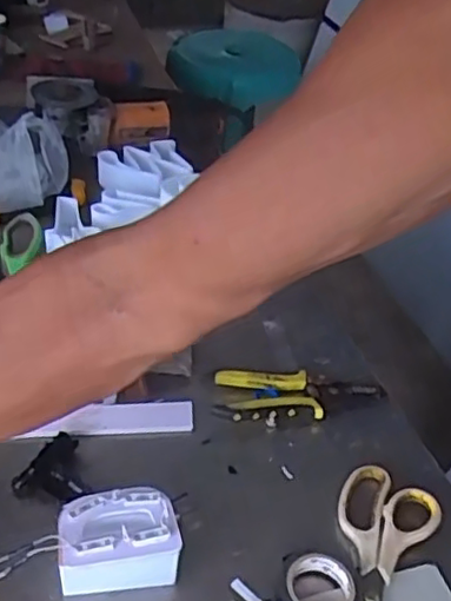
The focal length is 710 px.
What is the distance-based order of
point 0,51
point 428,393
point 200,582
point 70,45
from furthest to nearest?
1. point 428,393
2. point 70,45
3. point 0,51
4. point 200,582

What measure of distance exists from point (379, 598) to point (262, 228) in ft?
1.122

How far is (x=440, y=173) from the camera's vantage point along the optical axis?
0.269m

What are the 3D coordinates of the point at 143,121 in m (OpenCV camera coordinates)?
(-0.117, -0.252, 0.995)

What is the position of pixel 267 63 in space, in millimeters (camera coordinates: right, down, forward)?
(98, -551, 1647)

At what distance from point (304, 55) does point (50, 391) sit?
7.681 ft

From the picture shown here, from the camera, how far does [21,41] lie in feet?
3.808

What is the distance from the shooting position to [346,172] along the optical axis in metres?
0.278

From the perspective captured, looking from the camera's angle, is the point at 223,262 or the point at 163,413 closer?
the point at 223,262

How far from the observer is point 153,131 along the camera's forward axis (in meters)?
1.000

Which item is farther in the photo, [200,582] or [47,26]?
[47,26]

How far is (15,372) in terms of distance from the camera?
1.209 ft

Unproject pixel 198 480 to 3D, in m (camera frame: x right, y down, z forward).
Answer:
(-0.023, 0.150, 0.589)

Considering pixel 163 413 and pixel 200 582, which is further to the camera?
pixel 163 413

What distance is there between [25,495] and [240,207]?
363 mm

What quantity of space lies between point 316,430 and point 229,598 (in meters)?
0.186

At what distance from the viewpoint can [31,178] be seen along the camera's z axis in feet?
2.718

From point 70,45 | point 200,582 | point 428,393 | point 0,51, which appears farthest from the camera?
point 428,393

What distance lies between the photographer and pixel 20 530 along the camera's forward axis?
54.9 centimetres

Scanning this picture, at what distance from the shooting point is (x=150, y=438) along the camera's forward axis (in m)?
0.619

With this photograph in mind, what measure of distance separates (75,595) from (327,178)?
371mm

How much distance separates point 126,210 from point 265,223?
545 millimetres

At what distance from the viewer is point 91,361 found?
1.212ft
